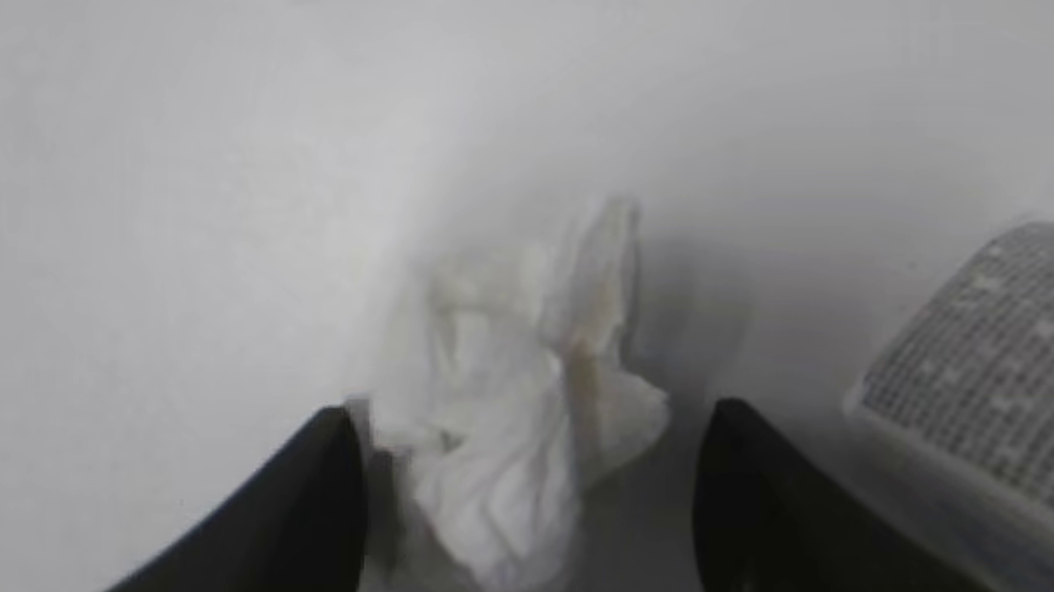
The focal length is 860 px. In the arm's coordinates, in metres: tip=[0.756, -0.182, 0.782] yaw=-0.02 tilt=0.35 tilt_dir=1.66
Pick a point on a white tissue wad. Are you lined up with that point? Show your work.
White tissue wad: at (468, 444)
Where the gripper would land: (531, 479)
Gap right in the image ≈ -0.007 m
Gap up in the image ≈ 0.010 m
Image right, in the arm's axes = (cos(yaw), sin(yaw)) = (cos(-0.02), sin(-0.02)) = (1.000, -0.020)
Image up, in the arm's axes = (-sin(yaw), cos(yaw)) = (0.020, 1.000)
Move = gap right × image right + gap up × image up = -0.007 × (1.000, -0.020) + 0.010 × (0.020, 1.000) = (-0.007, 0.010) m
New position = tip + move = (0.756, -0.182) + (-0.007, 0.010) = (0.749, -0.172) m
Length of the move = √((-0.007)² + 0.010²) = 0.012 m
Lined up (within 0.02 m)? 0.012 < 0.02, so yes
